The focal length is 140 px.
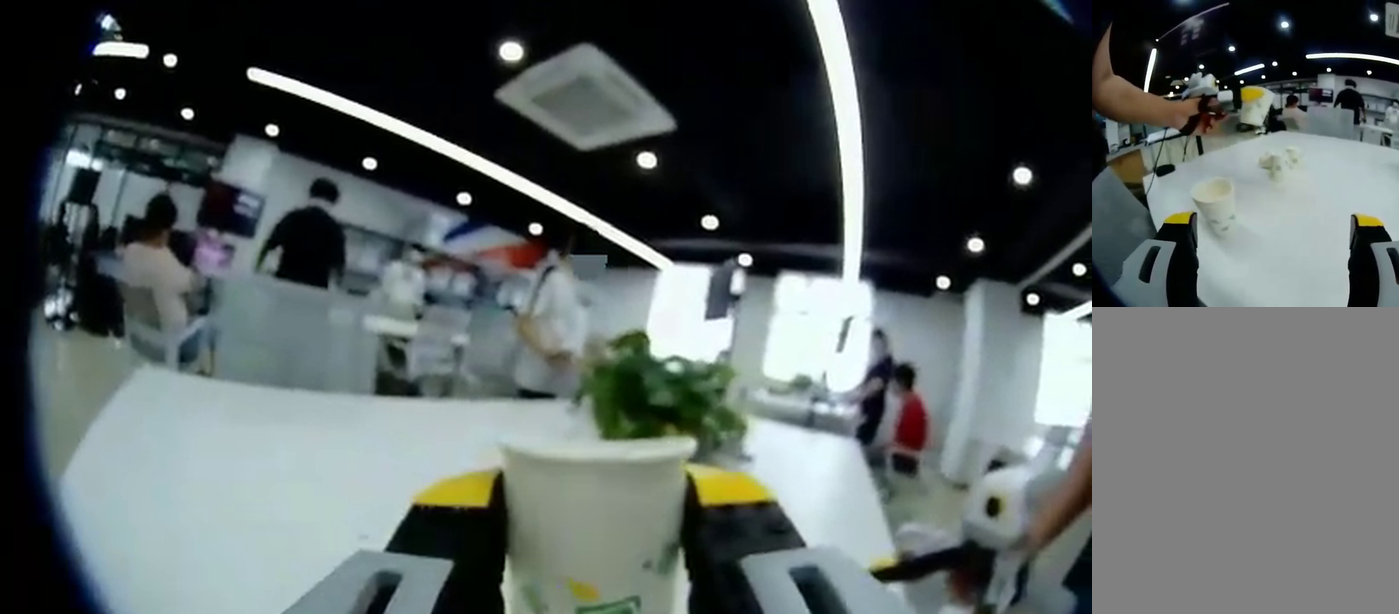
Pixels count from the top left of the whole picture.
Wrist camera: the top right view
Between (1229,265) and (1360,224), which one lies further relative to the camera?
(1229,265)

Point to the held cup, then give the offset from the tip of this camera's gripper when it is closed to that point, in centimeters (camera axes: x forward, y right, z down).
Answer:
(1256, 106), offset (16.3, -1.5, -16.2)

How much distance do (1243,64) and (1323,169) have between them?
16.244 ft

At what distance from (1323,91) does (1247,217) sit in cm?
320.0

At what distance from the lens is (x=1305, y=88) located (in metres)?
4.739

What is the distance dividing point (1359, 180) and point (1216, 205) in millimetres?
434

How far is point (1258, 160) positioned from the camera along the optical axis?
23.13 inches

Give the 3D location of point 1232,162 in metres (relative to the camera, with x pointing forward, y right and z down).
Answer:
(0.582, -0.057, 0.039)

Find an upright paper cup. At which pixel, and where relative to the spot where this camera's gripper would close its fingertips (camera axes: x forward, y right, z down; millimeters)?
[1215, 204], offset (61, -81, 14)

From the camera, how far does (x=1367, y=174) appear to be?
339 millimetres

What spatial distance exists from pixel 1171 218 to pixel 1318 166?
513 millimetres

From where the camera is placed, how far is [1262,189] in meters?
0.367

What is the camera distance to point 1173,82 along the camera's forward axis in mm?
4661

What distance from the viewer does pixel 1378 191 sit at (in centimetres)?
24.0

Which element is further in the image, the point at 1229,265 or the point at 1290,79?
the point at 1290,79

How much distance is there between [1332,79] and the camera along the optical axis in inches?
150.05

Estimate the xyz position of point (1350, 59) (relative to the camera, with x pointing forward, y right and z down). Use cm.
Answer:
(259.0, 316.0, -318.1)

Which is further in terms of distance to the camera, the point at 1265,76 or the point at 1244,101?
the point at 1265,76

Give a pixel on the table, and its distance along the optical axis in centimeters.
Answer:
(1316,191), 31.5 centimeters

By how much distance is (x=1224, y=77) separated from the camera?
5.185 meters
